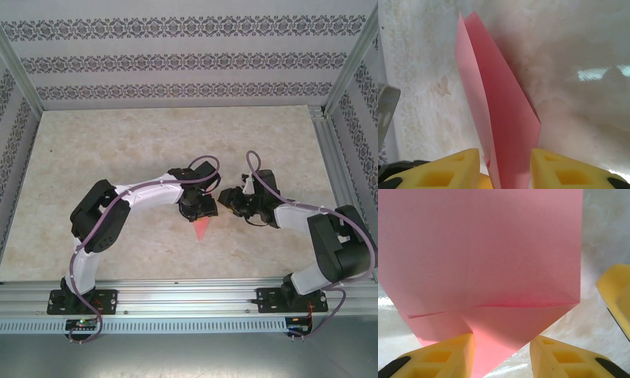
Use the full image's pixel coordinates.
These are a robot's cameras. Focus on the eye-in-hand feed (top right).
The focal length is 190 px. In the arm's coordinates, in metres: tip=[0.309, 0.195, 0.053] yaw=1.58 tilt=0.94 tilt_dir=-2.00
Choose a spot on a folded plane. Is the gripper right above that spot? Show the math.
Folded plane: pixel (504, 112)
Spot straight below the gripper: (560, 135)
Error right in the picture ≈ -0.030 m
Error up in the picture ≈ 0.013 m
Picture right, in the arm's axes = (cos(yaw), sin(yaw)) = (cos(1.58), sin(1.58)) = (-0.009, 1.000)
Picture up, in the arm's axes = (-sin(yaw), cos(yaw)) = (-1.000, -0.009)
Move = error right × picture right + error up × picture up = -0.030 × (-0.009, 1.000) + 0.013 × (-1.000, -0.009) = (-0.013, -0.030) m
Target = tip + move = (0.309, 0.195) + (-0.013, -0.030) = (0.296, 0.165) m
Distance to move = √((-0.013)² + (-0.030)²) = 0.033 m
Lined up (within 0.02 m)? 0.033 ≥ 0.02, so no
